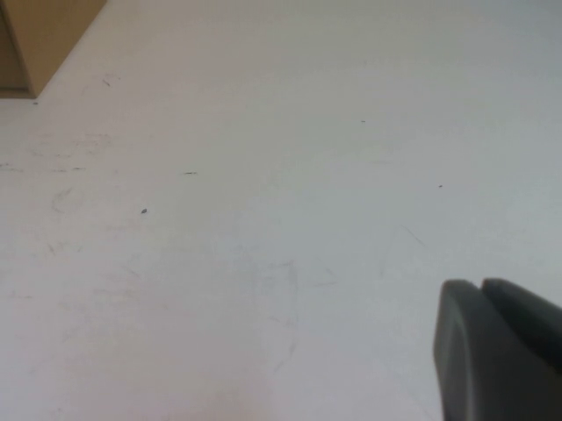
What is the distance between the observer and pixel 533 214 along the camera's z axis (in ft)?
1.057

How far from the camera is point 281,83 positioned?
0.456 m

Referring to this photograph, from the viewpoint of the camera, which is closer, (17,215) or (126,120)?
(17,215)

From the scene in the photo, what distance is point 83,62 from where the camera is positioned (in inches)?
19.52

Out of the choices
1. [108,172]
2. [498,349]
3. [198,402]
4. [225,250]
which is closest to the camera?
[498,349]

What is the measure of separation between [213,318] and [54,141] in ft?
0.700

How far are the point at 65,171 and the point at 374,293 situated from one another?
0.748ft

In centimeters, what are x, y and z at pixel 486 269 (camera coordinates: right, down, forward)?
(11.6, 2.9, 29.0)

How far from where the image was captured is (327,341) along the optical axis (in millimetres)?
258

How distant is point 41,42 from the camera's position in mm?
457

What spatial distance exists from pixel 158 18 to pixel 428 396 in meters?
0.483

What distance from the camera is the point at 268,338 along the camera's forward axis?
26.0 cm

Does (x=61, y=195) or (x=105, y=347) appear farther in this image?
(x=61, y=195)

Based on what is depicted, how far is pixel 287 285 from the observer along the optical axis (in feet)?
0.936

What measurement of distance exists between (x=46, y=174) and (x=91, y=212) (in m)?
0.058

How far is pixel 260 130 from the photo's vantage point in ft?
1.319

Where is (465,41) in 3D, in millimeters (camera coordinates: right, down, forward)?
(181, -166, 506)

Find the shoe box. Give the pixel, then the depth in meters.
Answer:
(44, 31), 0.461 meters
